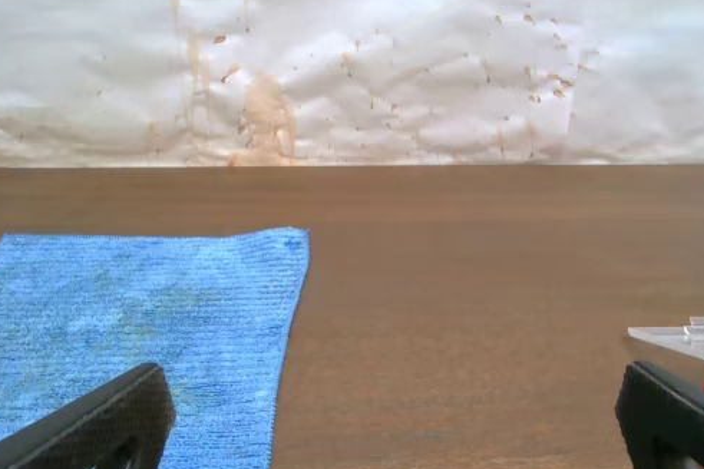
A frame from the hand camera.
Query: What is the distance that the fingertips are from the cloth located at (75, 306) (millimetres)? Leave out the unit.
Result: 366
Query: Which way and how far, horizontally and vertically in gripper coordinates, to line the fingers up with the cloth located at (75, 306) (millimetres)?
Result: left 259, down 151
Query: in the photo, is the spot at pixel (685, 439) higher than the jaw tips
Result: no
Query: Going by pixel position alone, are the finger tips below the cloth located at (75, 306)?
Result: yes
